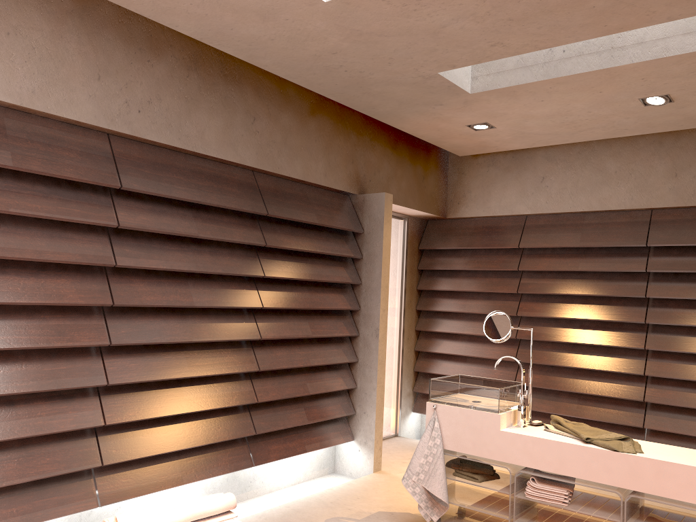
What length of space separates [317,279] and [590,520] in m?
2.11

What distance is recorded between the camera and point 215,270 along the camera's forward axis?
133 inches

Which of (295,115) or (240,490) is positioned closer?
(240,490)

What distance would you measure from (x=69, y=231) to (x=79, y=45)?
0.88m

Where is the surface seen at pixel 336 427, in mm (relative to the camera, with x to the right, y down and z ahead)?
(-85, 1187, 4287)

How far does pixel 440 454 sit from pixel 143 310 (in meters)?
1.71

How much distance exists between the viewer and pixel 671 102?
3.67 metres

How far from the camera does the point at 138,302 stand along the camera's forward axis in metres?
3.00

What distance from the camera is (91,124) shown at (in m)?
2.88

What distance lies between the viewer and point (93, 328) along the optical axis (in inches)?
112

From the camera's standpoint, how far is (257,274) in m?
3.62

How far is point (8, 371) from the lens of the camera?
2558 millimetres

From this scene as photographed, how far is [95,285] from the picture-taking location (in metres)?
2.87

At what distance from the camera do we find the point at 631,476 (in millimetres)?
2613

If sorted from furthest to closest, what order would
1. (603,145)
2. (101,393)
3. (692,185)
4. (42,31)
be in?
(603,145), (692,185), (101,393), (42,31)

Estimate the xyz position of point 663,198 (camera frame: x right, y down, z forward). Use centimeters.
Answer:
(234, -46, 446)

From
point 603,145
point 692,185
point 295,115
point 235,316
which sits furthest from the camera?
point 603,145

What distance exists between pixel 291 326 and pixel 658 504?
2.61 m

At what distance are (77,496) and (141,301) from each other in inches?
37.0

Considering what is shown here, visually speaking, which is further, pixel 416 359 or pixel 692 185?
pixel 416 359

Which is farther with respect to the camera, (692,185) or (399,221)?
(399,221)

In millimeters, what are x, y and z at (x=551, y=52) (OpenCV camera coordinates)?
(1138, -1165, 3371)

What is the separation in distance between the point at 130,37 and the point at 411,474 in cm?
266
